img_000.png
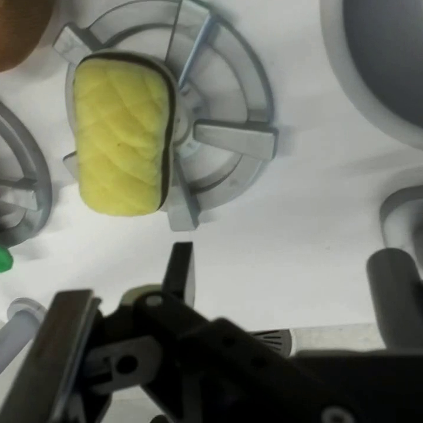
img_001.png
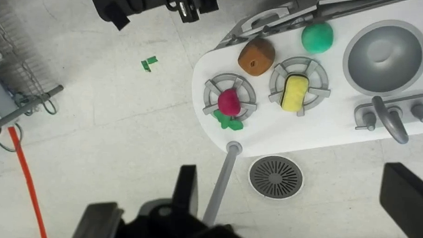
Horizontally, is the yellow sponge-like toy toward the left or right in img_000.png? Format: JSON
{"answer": "left"}

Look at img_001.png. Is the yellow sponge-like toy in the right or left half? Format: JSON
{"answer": "right"}

